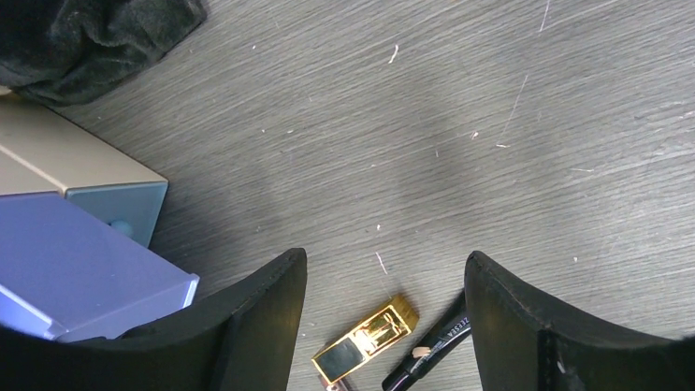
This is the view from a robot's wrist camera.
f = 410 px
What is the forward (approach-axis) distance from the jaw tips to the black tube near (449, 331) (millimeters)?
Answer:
21 millimeters
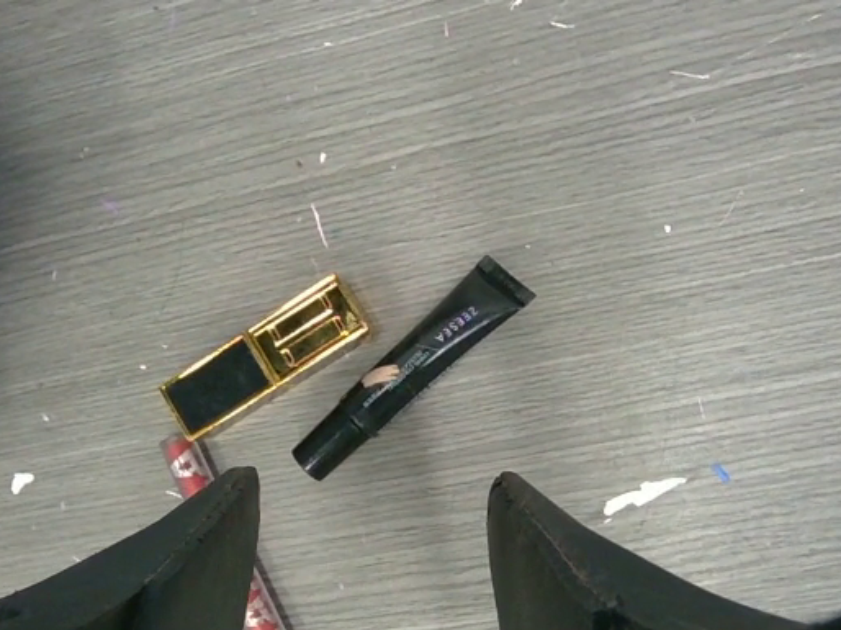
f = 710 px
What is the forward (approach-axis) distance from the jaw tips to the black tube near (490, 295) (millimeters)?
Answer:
98 millimeters
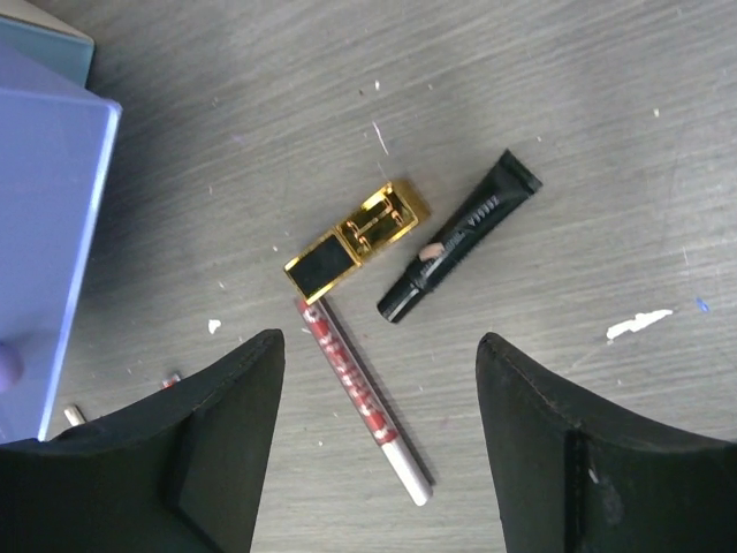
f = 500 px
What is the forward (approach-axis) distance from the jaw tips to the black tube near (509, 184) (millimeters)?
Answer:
91 millimeters
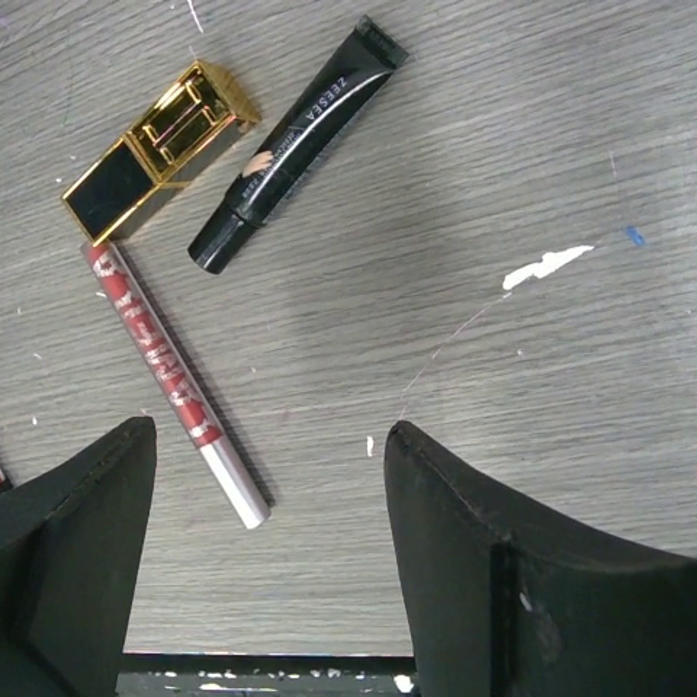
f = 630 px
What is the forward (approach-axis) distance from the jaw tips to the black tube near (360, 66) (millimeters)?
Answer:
110 millimeters
